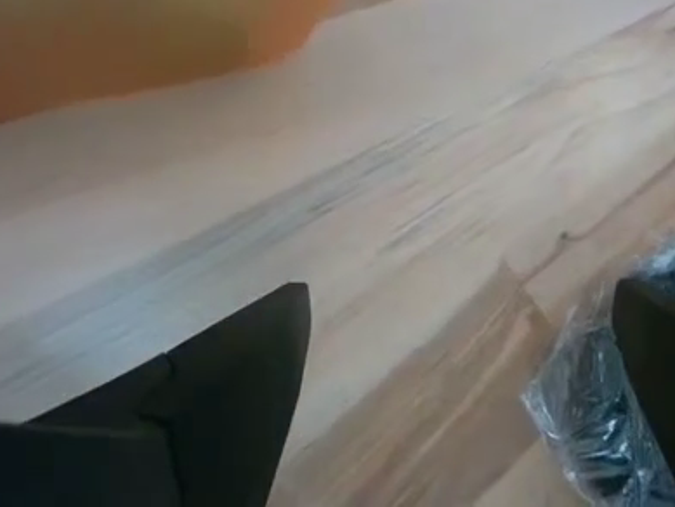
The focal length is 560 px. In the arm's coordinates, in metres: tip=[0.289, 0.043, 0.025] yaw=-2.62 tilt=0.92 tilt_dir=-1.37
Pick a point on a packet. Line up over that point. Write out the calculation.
Packet: pixel (590, 407)
Spot straight below the gripper: (402, 344)
Gap right in the picture: about 0.053 m
Gap up in the picture: about -0.012 m
Picture right, in the arm's axes = (cos(yaw), sin(yaw)) = (cos(-2.62), sin(-2.62)) = (-0.867, -0.498)
Picture up, in the arm's axes = (-sin(yaw), cos(yaw)) = (0.498, -0.867)
Move = gap right * picture right + gap up * picture up = 0.053 * (-0.867, -0.498) + (-0.012) * (0.498, -0.867) = (-0.052, -0.016) m
New position = tip + move = (0.289, 0.043) + (-0.052, -0.016) = (0.237, 0.027) m
Distance to move = sqrt((-0.052)^2 + (-0.016)^2) = 0.054 m
Lined up before moving (within 0.02 m)? 0.054 >= 0.02, so no
